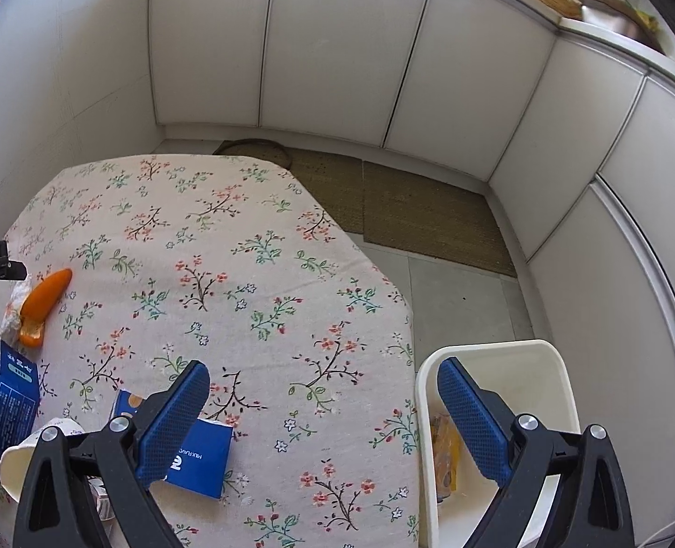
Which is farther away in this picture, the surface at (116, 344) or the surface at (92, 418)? surface at (116, 344)
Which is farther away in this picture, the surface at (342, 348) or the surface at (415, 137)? surface at (415, 137)
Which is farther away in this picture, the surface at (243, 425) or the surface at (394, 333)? surface at (394, 333)
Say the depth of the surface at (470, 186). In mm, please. 946
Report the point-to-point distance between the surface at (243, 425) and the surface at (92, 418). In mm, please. 135
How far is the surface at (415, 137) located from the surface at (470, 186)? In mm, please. 293
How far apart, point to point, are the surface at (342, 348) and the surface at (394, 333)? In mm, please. 54
